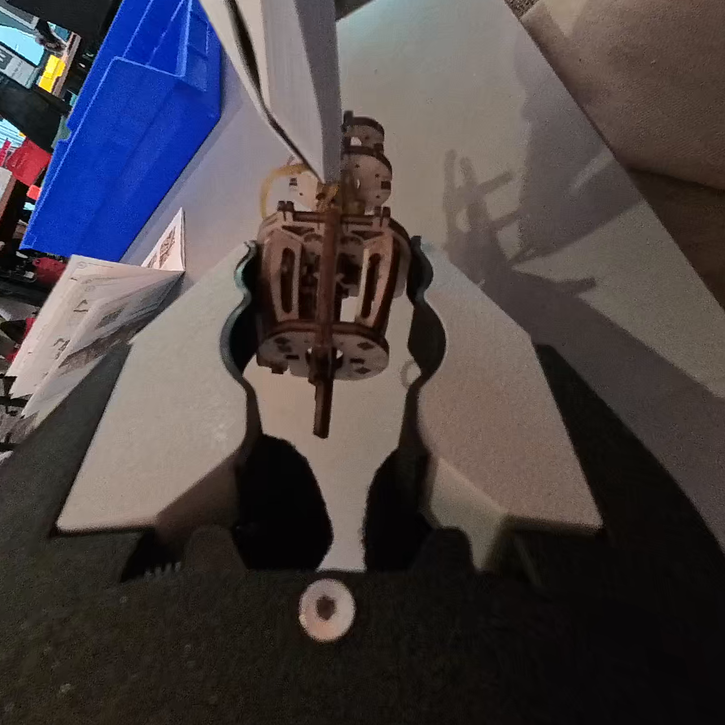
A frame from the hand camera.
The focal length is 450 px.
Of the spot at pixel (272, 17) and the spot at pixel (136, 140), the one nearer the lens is the spot at pixel (272, 17).
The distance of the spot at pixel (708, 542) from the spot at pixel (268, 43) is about 12.1 centimeters.
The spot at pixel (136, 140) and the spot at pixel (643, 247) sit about 44.6 centimeters from each other.
